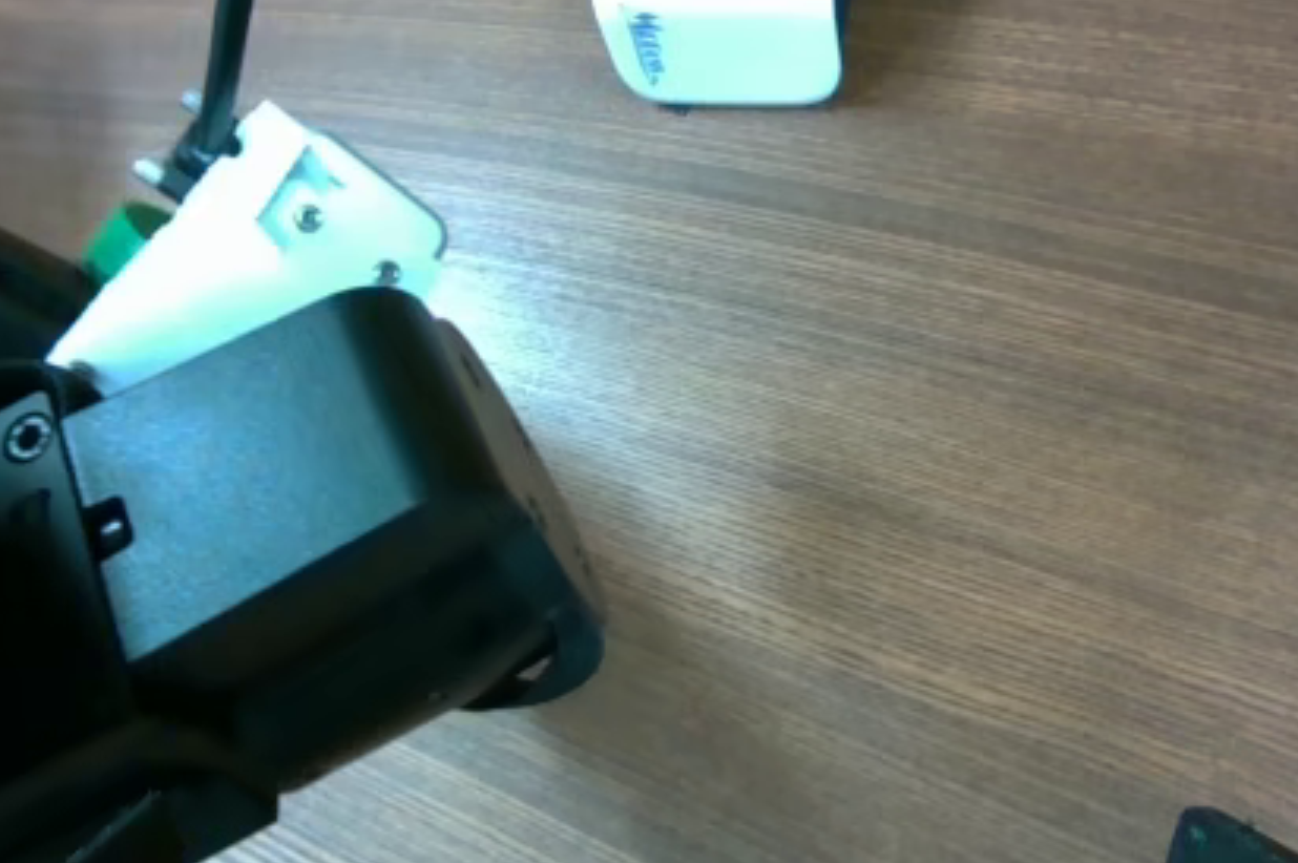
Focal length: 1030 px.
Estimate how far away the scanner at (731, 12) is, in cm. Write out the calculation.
Real span ≈ 9.3 cm
Edges: (593, 12), (845, 12)
Span in the image = 845 − 593 = 252 px
Depth = focal length × real span / span in the image = 1030 × 9.3 / 252 = 38.0 cm
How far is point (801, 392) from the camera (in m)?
0.36
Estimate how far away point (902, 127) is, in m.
0.38
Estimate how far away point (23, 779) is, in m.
0.12
